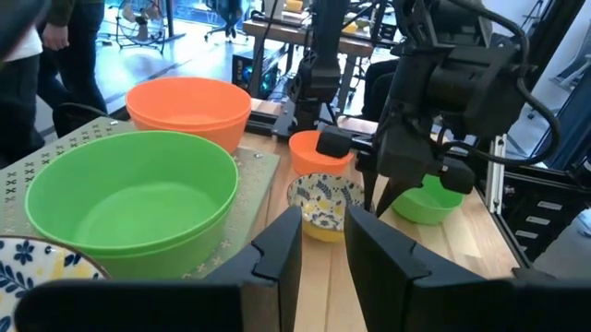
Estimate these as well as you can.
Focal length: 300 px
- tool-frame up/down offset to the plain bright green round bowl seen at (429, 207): Down: 6.0 in.
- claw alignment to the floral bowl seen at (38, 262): Left: 4.7 in, then down: 1.0 in.
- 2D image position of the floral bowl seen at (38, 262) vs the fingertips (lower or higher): Lower.
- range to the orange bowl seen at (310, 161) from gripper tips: 15.8 in.
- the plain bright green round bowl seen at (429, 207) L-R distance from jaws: Right: 7.4 in.
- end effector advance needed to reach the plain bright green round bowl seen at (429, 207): 12.0 in.
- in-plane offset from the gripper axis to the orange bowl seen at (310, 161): Right: 0.4 in, then down: 4.2 in.
